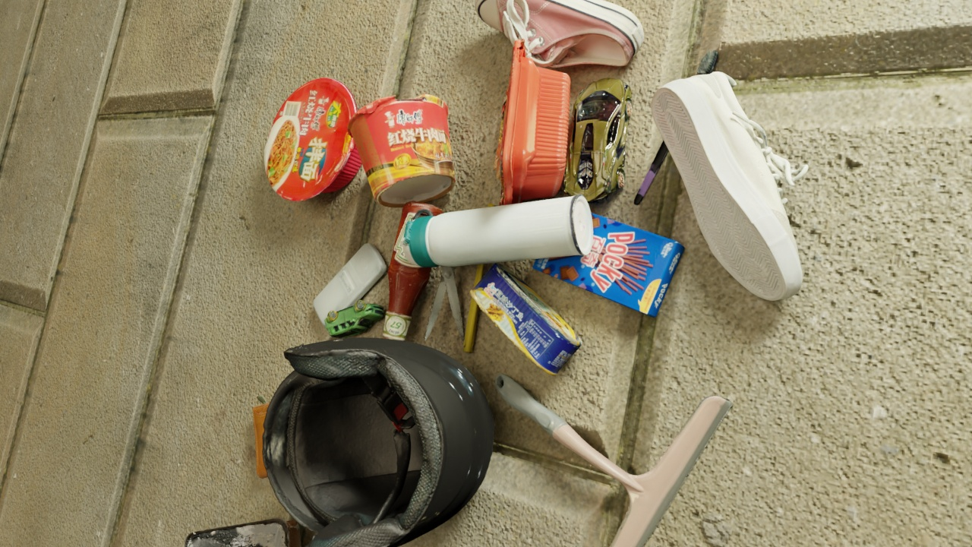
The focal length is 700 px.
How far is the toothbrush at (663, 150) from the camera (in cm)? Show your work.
Opposite edges: (715, 49), (637, 205)
Physical span across the view ≈ 19.4 cm
Span in pixels = √((715 − 637)² + (205 − 49)²) = 174 px
Depth = focal length × physical span / span in pixels = 700 × 19.4 / 174 = 78.0 cm
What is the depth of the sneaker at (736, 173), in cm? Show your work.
Opposite edges: (693, 75), (787, 296)
Physical span across the view ≈ 24.0 cm
Span in pixels = √((787 − 693)² + (296 − 75)²) = 240 px
Depth = focal length × physical span / span in pixels = 700 × 24.0 / 240 = 70.0 cm
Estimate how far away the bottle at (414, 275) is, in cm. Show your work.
Opposite edges: (426, 203), (392, 339)
Physical span across the view ≈ 18.4 cm
Span in pixels = √((426 − 392)² + (339 − 203)²) = 140 px
Depth = focal length × physical span / span in pixels = 700 × 18.4 / 140 = 92.0 cm
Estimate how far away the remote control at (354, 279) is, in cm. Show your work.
Opposite edges: (380, 253), (319, 319)
Physical span across the view ≈ 13.0 cm
Span in pixels = √((380 − 319)² + (319 − 253)²) = 90 px
Depth = focal length × physical span / span in pixels = 700 × 13.0 / 90 = 101.1 cm
